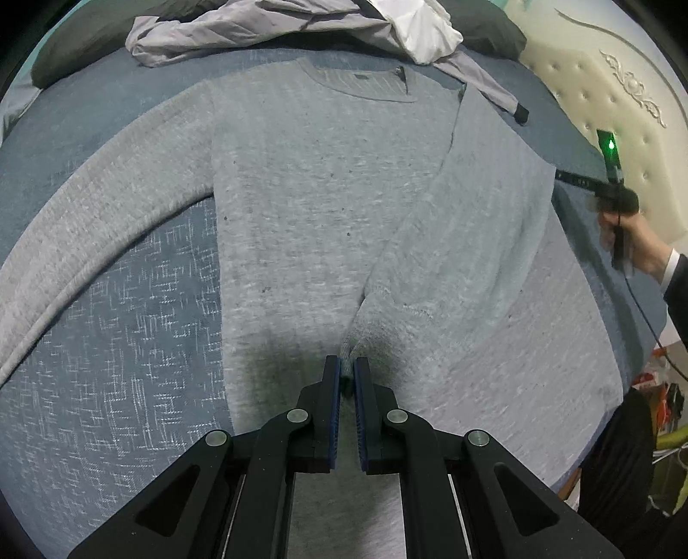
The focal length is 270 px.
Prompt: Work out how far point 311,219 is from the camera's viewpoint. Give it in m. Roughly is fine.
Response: about 0.19m

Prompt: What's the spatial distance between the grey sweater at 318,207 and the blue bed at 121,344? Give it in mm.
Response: about 179mm

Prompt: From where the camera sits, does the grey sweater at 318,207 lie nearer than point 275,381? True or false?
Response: false

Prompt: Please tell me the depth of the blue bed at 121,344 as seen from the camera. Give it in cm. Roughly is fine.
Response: about 13cm

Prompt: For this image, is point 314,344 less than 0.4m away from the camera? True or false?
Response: true

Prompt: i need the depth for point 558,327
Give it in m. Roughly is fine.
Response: about 0.23m

